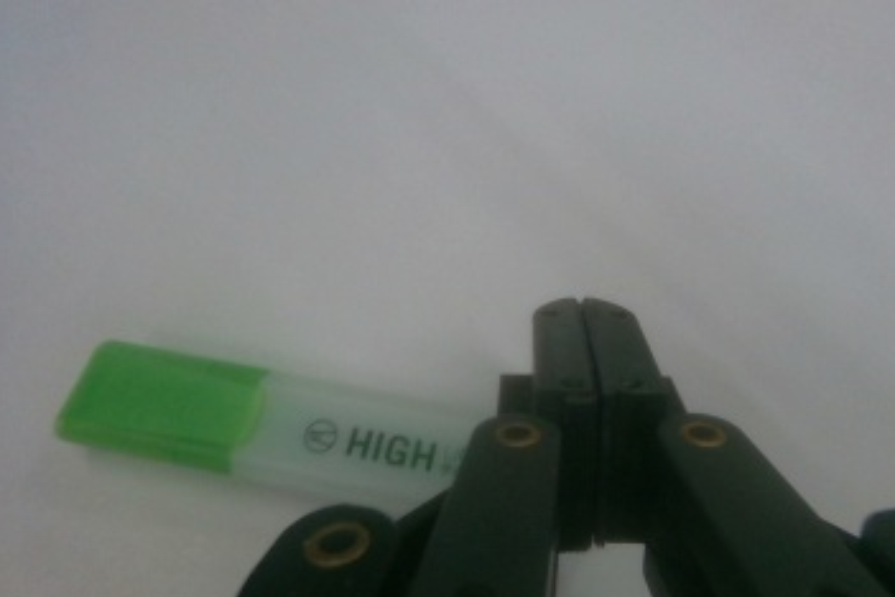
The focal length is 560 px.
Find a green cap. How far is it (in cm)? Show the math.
Pixel: (159, 404)
Endpoints: (73, 387), (256, 423)
Span in pixels = √((256 − 73)² + (423 − 387)²) = 187 px
True span ≈ 4.4 cm
Distance = focal length × true span / span in pixels = 560 × 4.4 / 187 = 13.2 cm
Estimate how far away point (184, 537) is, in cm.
12.2
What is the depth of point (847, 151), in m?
0.180
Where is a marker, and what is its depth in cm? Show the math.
Pixel: (345, 442)
Endpoints: (254, 478), (276, 373)
Span in pixels = √((276 − 254)² + (478 − 373)²) = 107 px
True span ≈ 2.4 cm
Distance = focal length × true span / span in pixels = 560 × 2.4 / 107 = 12.6 cm
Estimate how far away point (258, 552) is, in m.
0.122
